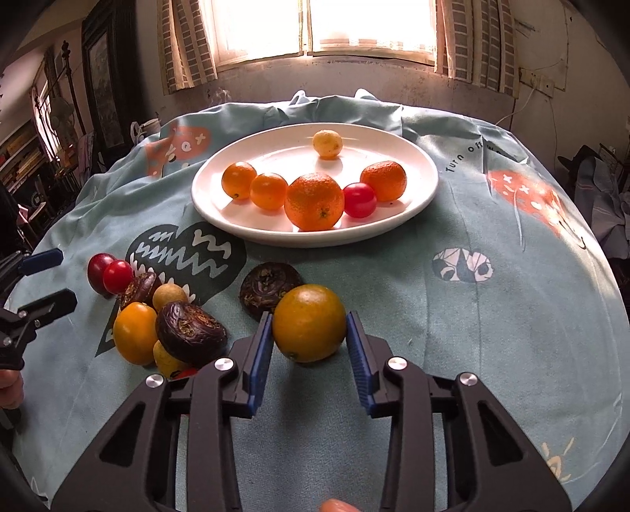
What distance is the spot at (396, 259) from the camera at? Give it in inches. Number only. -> 6.7
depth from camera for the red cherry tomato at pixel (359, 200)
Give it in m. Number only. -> 0.185
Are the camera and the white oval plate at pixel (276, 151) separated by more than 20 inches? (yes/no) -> No.
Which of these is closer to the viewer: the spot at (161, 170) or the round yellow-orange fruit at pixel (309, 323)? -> round yellow-orange fruit at pixel (309, 323)
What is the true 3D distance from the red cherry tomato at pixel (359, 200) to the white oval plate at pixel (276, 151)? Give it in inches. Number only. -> 7.2
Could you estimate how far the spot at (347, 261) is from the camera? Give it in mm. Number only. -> 169
